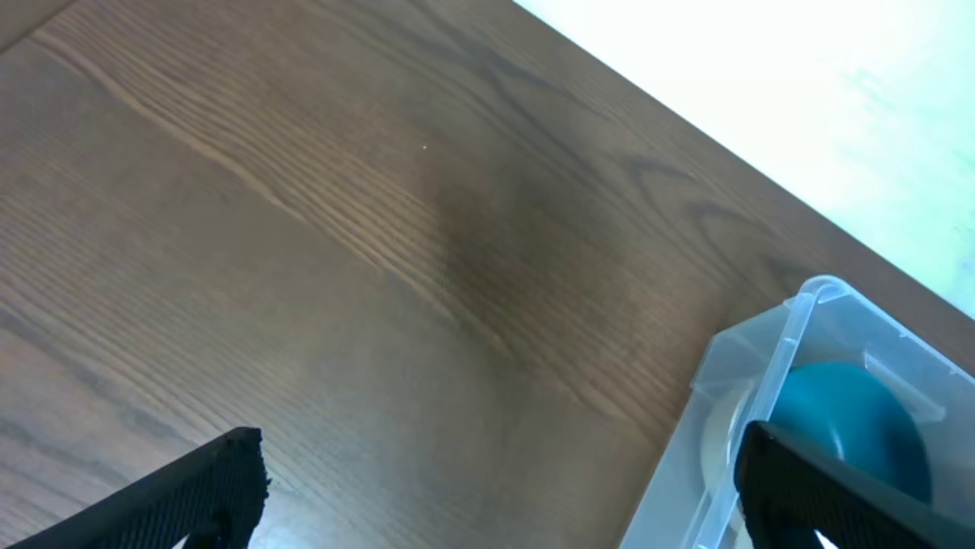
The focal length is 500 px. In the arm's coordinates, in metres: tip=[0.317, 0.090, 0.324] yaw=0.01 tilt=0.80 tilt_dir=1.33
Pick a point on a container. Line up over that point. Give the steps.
Container: at (827, 325)
Where the gripper would land: (385, 436)
Error right in the image ≈ 0.350 m
Error up in the image ≈ 0.093 m
Image right, in the arm's axes = (cos(yaw), sin(yaw)) = (cos(0.01), sin(0.01)) = (1.000, 0.010)
Image up, in the arm's axes = (-sin(yaw), cos(yaw)) = (-0.010, 1.000)
Move = error right × image right + error up × image up = 0.350 × (1.000, 0.010) + 0.093 × (-0.010, 1.000) = (0.349, 0.097) m
Goal = tip + move = (0.317, 0.090) + (0.349, 0.097) = (0.666, 0.187) m
Length of the move = √(0.349² + 0.097²) = 0.362 m
Lined up to begin with (within 0.02 m)? 0.362 ≥ 0.02, so no
